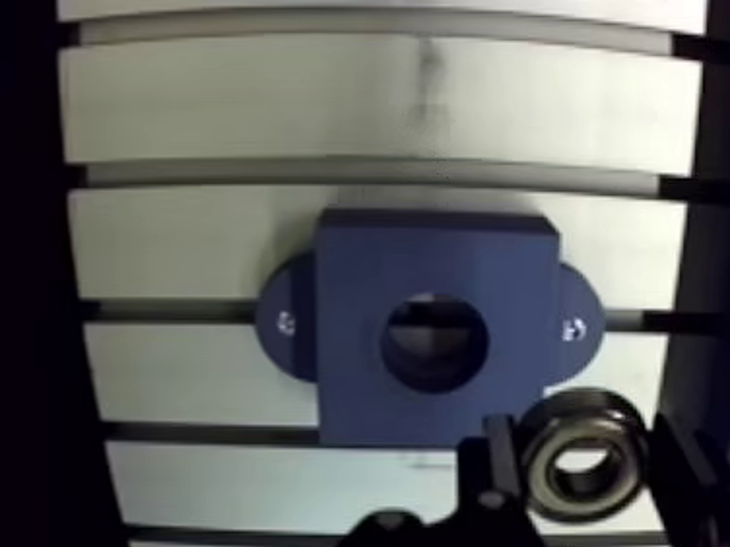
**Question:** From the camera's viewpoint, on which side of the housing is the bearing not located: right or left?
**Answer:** Left.

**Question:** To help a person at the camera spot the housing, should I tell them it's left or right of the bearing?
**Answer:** Left.

